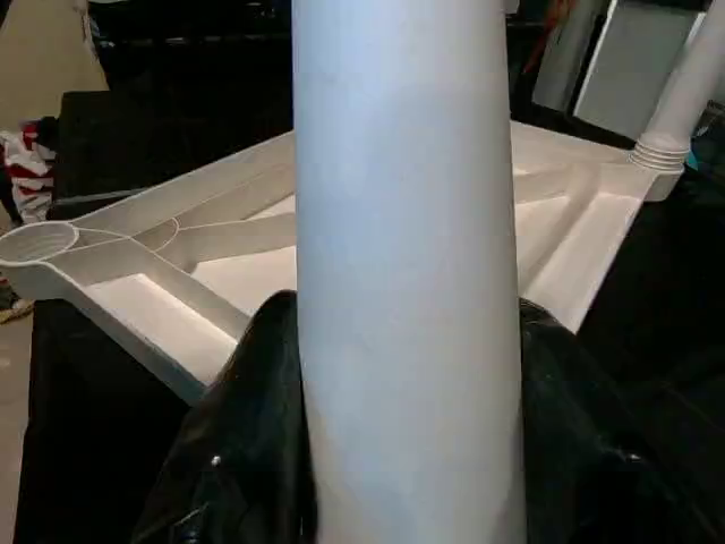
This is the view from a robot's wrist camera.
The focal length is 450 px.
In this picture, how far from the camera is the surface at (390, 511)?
It's roughly 7.5 cm from the lens.
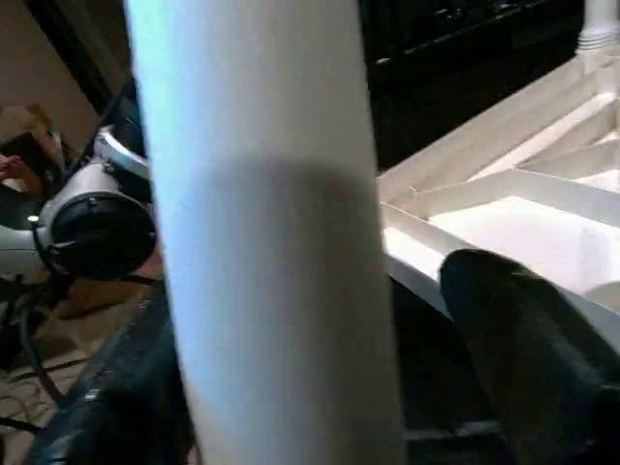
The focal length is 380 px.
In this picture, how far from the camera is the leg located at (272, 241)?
It's roughly 6.2 cm from the lens.
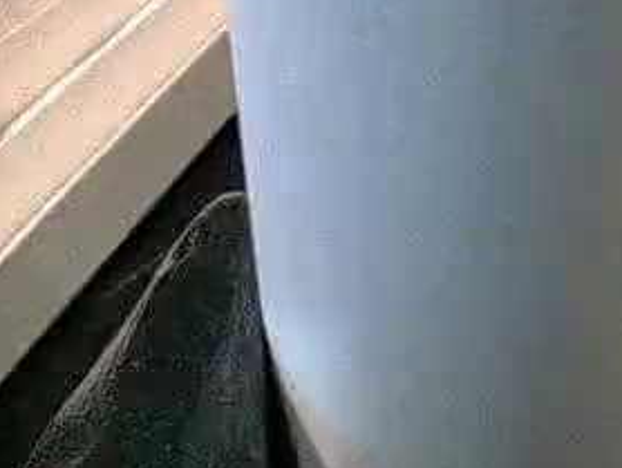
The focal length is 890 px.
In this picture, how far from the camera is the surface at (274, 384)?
It's roughly 7.8 cm from the lens.
